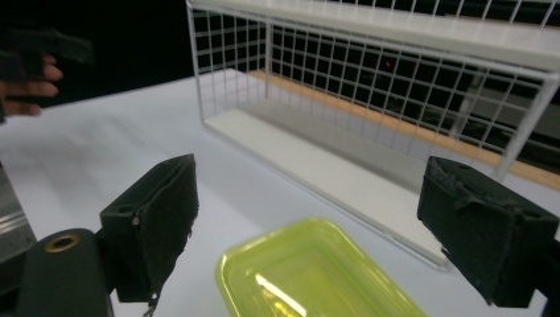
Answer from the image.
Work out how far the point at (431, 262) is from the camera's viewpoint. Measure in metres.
Approximately 0.275 m.

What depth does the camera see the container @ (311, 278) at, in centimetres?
Approximately 25.8 cm.

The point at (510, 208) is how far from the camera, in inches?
Approximately 2.3 in.

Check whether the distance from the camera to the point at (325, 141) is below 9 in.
No.

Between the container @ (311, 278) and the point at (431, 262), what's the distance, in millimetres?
Approximately 120 mm.

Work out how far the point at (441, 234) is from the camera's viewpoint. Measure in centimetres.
Approximately 8.0 cm.

